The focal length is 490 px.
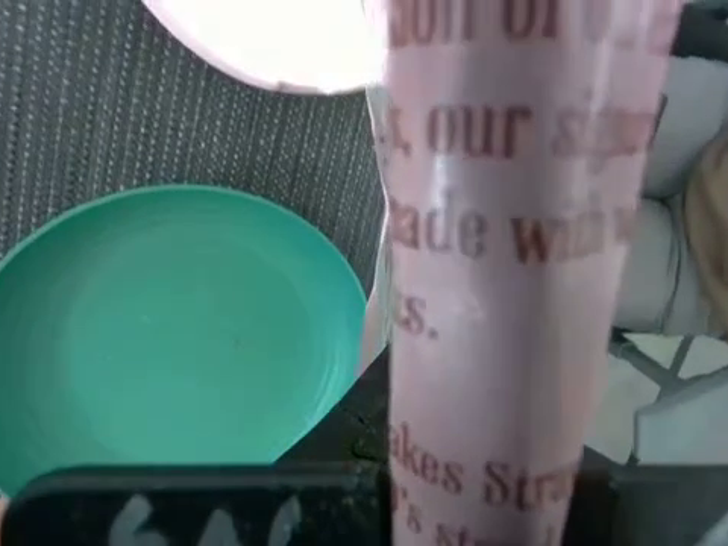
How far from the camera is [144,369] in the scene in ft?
1.091

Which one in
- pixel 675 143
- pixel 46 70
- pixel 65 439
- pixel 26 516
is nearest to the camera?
pixel 26 516

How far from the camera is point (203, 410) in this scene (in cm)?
35.4

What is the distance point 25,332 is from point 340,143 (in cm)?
23.0

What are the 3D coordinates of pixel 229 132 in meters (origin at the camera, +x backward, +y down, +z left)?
(-0.318, -0.090, 0.086)

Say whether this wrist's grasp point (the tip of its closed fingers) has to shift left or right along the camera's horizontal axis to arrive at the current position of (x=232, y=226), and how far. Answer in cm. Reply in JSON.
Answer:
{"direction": "left", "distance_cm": 9.7}

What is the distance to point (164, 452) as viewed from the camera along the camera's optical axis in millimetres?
348

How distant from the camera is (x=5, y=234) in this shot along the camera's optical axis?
28.5 centimetres

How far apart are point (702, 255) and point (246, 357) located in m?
0.640

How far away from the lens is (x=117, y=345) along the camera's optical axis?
0.322 m

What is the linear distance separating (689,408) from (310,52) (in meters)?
0.776

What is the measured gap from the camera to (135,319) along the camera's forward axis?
32.2 cm

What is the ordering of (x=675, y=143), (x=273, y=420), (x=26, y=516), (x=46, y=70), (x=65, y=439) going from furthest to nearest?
1. (x=675, y=143)
2. (x=273, y=420)
3. (x=65, y=439)
4. (x=46, y=70)
5. (x=26, y=516)

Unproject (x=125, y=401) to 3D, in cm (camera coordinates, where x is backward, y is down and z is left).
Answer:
(-33.3, 8.7, 16.2)

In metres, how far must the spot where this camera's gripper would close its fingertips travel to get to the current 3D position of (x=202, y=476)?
0.078

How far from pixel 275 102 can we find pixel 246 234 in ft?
0.291

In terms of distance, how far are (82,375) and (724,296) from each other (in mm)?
757

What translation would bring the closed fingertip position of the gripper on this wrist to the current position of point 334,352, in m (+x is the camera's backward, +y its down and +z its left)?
(-0.254, 0.039, 0.033)

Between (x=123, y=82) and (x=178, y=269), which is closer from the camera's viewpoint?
(x=123, y=82)

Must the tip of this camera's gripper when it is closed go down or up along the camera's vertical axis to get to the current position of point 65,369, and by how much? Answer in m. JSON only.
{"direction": "down", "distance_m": 0.041}

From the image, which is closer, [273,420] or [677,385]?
[273,420]

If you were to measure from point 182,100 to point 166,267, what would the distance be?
0.105 metres

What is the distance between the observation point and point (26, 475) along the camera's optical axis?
29.6 cm

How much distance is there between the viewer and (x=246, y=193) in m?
0.332

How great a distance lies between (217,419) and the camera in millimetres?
359

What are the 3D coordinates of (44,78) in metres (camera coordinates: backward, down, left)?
(-0.272, -0.108, 0.177)

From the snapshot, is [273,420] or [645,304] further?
[645,304]
